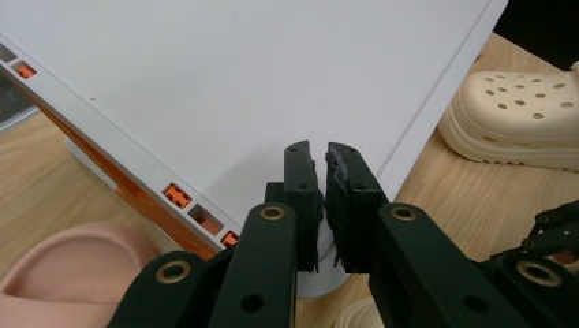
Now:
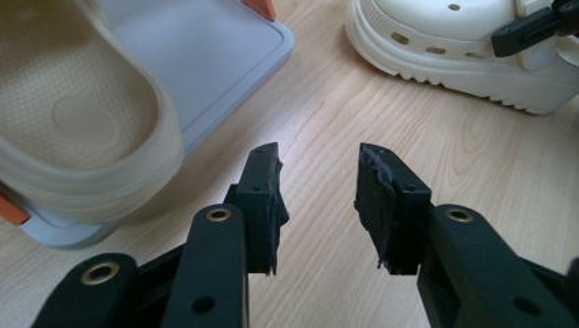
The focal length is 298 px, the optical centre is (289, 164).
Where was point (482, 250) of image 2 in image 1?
on the gripper
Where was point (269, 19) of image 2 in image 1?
hidden
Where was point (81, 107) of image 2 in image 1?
hidden
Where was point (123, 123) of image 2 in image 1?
hidden
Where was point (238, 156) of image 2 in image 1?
hidden
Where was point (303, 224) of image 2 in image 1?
hidden
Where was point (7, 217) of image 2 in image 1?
hidden
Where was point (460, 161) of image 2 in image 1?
hidden
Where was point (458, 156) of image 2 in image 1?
hidden
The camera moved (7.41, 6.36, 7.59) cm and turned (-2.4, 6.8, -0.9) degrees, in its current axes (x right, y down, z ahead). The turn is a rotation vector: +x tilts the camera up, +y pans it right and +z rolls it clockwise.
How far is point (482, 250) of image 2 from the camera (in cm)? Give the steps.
Match in image 1: it moves with the camera, so can't triangulate
Estimated depth ≈ 6.2 cm
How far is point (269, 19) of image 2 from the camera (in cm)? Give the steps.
Match in image 1: hidden, so can't triangulate
Estimated depth ≈ 26.8 cm
